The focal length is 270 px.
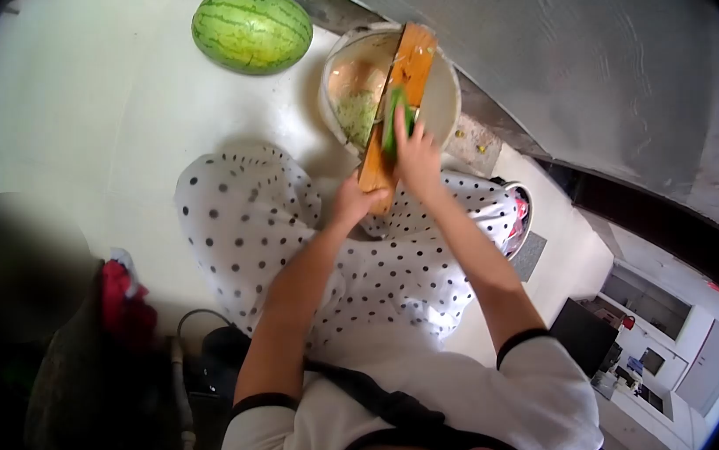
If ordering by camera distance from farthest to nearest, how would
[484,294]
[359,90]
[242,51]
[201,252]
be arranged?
1. [359,90]
2. [242,51]
3. [484,294]
4. [201,252]

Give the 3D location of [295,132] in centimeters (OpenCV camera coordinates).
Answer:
(-16.8, -24.0, 65.8)

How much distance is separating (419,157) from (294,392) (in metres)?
0.36

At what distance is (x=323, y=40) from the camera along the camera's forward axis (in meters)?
0.58

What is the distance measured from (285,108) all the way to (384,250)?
44.3 cm

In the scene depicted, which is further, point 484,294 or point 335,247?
point 335,247

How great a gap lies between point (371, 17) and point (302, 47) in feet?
0.53

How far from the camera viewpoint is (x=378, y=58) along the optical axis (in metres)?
0.63

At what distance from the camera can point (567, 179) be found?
118.5cm

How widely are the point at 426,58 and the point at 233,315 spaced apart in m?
0.56

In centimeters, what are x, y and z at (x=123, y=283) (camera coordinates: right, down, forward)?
(-71.7, 18.7, 56.6)

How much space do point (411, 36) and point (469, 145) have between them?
0.54 m

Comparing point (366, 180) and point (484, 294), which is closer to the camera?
point (484, 294)

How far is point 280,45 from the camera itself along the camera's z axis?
42.2 cm

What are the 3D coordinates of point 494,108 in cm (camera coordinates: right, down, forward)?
(39.7, -33.7, 66.4)

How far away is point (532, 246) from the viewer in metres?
1.26

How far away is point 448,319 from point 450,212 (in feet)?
0.83

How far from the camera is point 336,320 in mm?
420

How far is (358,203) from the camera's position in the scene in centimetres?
45.1

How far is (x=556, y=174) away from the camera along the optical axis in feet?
3.70

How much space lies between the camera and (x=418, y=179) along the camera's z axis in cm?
38.9

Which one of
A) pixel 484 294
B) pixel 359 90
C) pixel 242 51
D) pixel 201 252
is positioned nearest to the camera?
pixel 201 252

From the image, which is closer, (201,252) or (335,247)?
(201,252)
